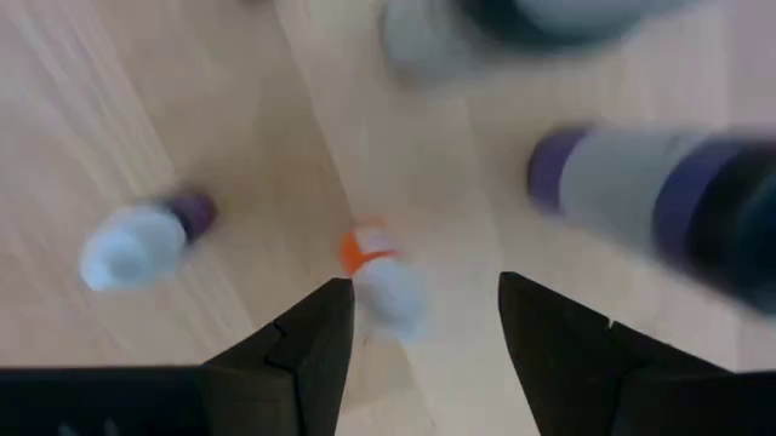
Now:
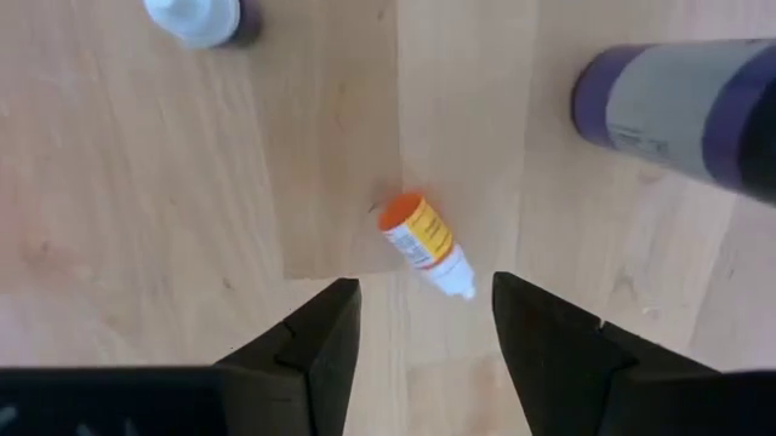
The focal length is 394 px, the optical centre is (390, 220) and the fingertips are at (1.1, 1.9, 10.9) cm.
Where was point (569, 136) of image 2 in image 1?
[530, 209]
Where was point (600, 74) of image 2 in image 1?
[546, 155]
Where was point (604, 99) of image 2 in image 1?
[556, 180]
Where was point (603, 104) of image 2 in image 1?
[555, 185]
